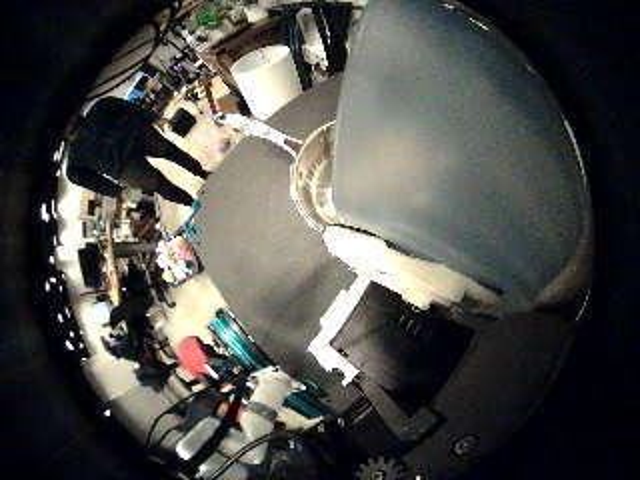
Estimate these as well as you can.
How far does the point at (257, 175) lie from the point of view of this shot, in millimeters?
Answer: about 310 mm
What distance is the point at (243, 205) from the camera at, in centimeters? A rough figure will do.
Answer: about 31 cm
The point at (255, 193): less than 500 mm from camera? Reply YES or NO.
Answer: YES
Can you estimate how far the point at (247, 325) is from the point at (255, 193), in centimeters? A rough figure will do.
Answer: about 30 cm
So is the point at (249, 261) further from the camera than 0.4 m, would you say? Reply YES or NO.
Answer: NO
